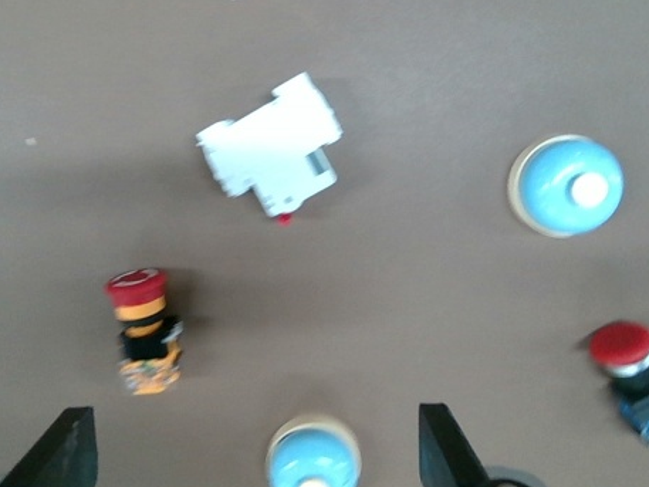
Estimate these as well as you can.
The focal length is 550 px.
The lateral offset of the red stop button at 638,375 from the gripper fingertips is 22.9cm to the right.
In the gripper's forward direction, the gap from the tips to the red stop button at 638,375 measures 16.9cm.
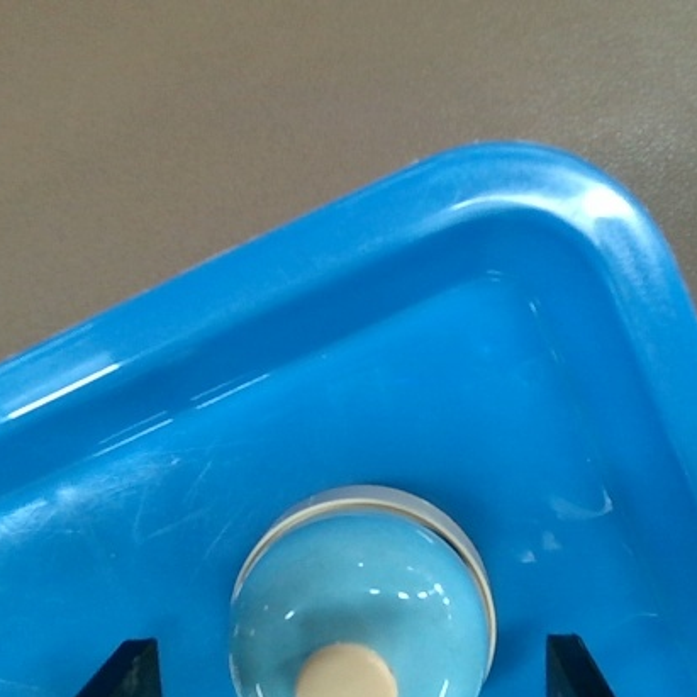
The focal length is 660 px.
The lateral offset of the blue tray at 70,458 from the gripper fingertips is 7.1cm to the left.
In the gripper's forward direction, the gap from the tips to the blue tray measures 0.8cm.
